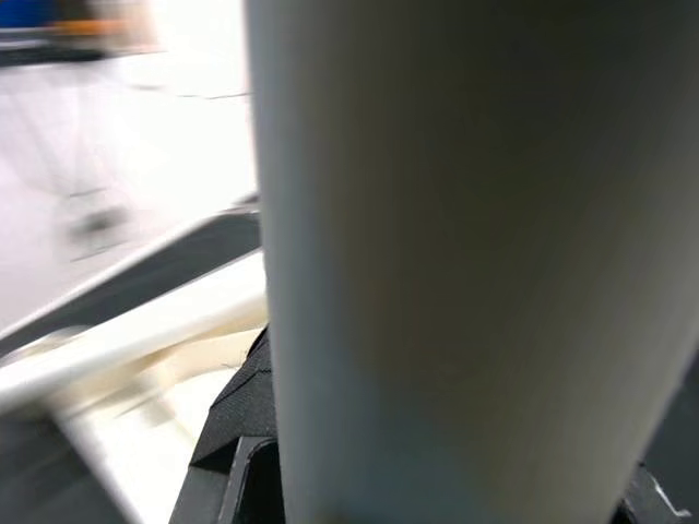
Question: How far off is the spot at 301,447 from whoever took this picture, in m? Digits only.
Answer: 0.064

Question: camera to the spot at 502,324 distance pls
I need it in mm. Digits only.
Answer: 47

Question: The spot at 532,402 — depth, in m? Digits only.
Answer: 0.051

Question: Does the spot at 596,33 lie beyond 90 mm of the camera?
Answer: No

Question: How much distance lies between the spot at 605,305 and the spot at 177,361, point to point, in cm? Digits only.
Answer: 30.3

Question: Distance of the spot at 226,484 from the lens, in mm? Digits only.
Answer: 63

